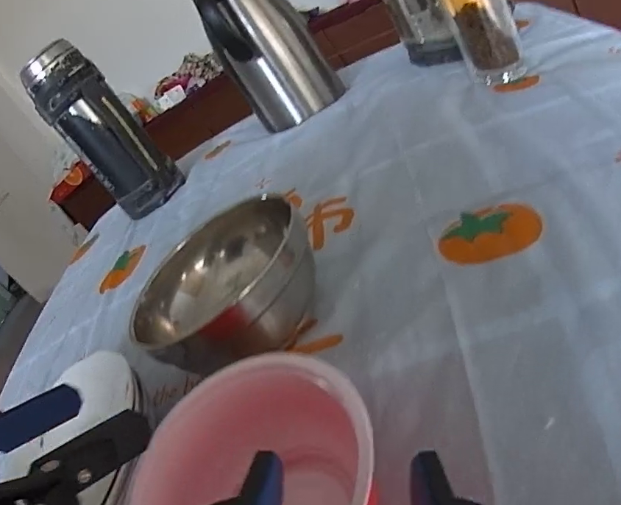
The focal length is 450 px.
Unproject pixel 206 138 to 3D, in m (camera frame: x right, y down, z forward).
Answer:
(-0.578, -0.656, 2.437)

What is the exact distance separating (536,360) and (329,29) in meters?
2.211

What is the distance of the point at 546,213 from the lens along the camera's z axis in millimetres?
238

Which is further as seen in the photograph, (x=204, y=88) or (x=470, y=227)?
(x=204, y=88)

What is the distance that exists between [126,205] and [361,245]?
1.712ft

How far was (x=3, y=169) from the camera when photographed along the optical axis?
301.5cm

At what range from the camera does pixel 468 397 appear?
17.9 centimetres

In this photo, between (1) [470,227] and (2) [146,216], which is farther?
(2) [146,216]

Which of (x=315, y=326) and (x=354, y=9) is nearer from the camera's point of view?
(x=315, y=326)

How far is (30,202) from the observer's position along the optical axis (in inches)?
126.13

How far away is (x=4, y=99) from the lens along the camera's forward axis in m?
2.640

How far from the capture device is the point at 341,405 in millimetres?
154

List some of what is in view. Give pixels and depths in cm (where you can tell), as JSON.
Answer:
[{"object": "steel bowl", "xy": [227, 285]}, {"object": "pink plastic bowl", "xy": [318, 486], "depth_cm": 18.2}, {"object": "plate", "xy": [106, 378], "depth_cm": 29.4}]

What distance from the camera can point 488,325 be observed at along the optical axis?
203 mm

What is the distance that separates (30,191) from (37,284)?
1.044 m

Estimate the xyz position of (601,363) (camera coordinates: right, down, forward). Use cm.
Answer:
(12.1, 4.1, 15.5)

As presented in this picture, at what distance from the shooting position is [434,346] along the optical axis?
21.0cm

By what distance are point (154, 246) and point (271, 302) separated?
1.195ft
